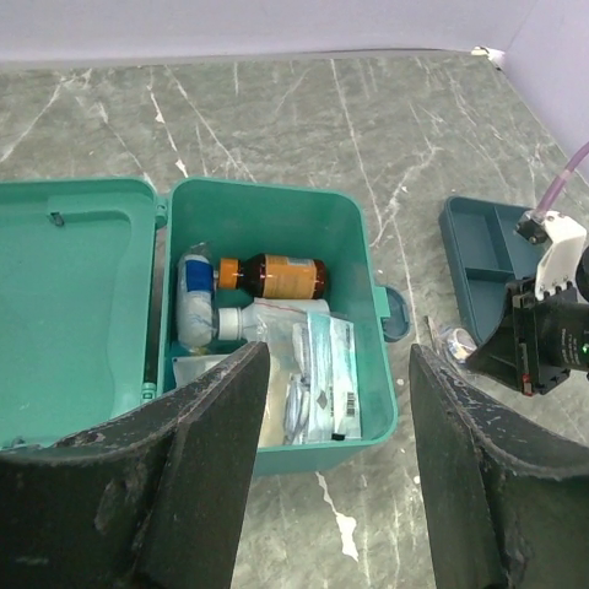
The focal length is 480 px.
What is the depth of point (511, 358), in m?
0.443
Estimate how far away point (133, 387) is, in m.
0.299
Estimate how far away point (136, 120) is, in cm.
54.3
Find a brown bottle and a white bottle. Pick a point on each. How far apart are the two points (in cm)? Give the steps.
Brown bottle: at (269, 276), depth ≈ 44.7 cm
White bottle: at (237, 322), depth ≈ 42.1 cm
Offset across the image ≈ 4.7 cm
Depth offset = 44.7 - 42.1 = 2.6 cm
Total distance = √(offset across the image² + depth offset²) = √(4.7² + 2.6²) = 5.4 cm
